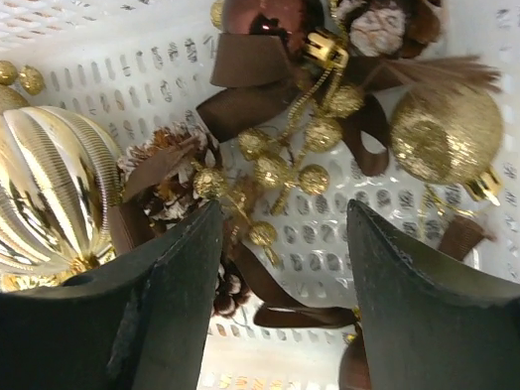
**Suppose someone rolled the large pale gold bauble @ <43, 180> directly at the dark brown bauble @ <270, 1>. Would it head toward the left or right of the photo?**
right

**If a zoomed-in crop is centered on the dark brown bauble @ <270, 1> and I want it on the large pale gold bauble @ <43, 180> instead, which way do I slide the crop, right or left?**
left

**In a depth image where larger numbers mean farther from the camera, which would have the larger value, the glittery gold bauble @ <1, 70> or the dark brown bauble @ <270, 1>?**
the glittery gold bauble

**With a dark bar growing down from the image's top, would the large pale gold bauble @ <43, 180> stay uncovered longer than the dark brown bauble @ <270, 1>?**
yes

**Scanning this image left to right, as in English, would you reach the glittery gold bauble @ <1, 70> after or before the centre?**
before

